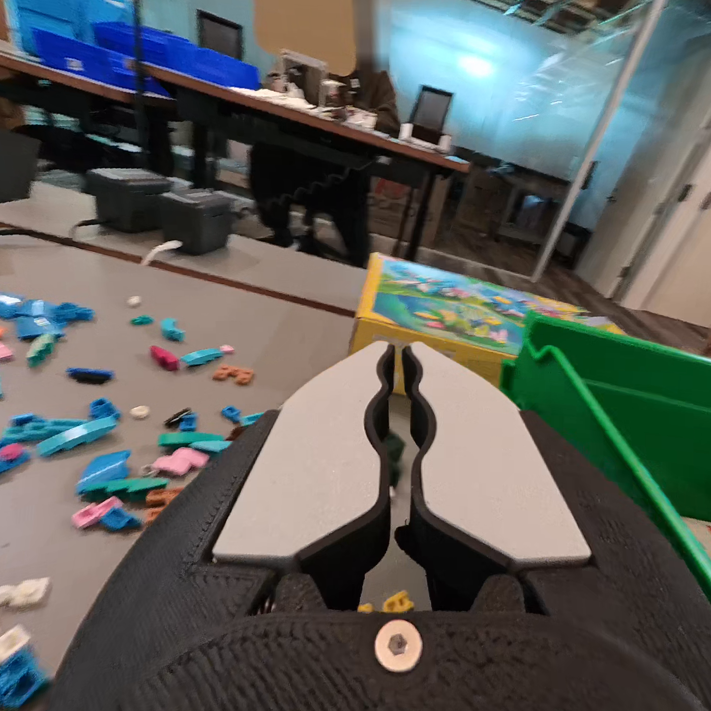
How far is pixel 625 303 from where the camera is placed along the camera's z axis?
3807 mm

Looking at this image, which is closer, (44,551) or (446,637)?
(446,637)

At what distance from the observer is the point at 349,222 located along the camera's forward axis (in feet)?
6.43

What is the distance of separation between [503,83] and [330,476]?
4015 millimetres

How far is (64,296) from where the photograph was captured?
0.35 m

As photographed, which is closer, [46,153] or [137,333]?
[137,333]

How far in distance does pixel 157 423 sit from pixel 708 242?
4914 millimetres

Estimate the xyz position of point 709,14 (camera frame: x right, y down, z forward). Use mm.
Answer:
(2796, -2679, 2900)

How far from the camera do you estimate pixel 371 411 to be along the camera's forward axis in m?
0.10

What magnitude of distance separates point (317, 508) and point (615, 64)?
170.26 inches

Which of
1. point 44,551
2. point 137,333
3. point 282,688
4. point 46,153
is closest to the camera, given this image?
point 282,688

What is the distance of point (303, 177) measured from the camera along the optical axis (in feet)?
5.38

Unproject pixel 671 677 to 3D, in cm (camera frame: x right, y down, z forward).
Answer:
(4.0, 4.1, 4.4)

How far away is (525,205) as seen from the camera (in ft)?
11.77

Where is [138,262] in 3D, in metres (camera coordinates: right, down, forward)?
(-0.220, -0.095, 0.446)

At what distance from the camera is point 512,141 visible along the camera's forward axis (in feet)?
11.01

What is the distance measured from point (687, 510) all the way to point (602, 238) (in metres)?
5.09

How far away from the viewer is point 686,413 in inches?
7.38

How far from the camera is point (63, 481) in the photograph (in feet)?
0.68

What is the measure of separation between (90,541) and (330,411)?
0.505ft

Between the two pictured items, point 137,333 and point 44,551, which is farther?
point 137,333

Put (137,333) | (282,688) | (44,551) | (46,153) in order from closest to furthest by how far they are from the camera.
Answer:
(282,688)
(44,551)
(137,333)
(46,153)

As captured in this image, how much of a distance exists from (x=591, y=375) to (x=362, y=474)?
157mm
